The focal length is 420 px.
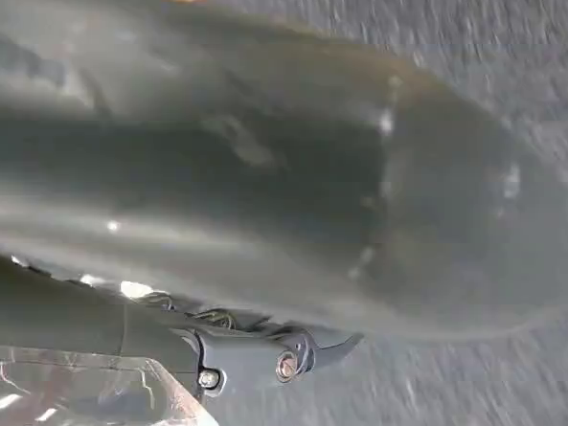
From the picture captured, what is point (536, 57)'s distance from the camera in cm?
62.3

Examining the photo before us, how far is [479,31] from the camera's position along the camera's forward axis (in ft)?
2.102

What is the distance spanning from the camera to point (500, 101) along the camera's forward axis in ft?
2.102

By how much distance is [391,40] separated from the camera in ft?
2.233

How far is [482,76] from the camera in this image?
0.645 metres
